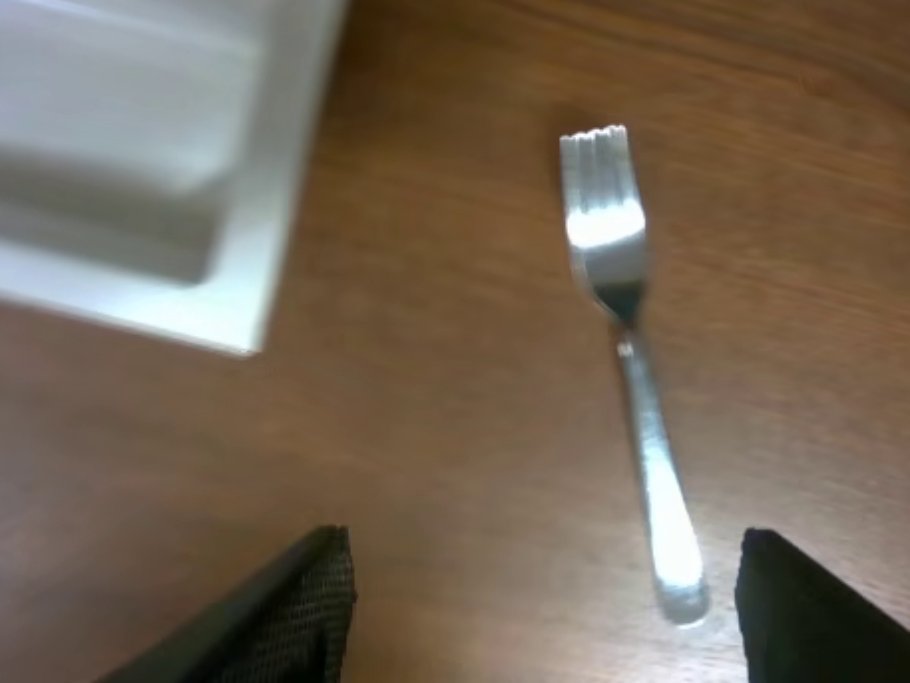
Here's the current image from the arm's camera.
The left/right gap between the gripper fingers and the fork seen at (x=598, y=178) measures 21 millimeters right.
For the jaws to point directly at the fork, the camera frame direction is up.
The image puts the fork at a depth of 242 millimeters.
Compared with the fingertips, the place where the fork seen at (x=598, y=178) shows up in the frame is higher.
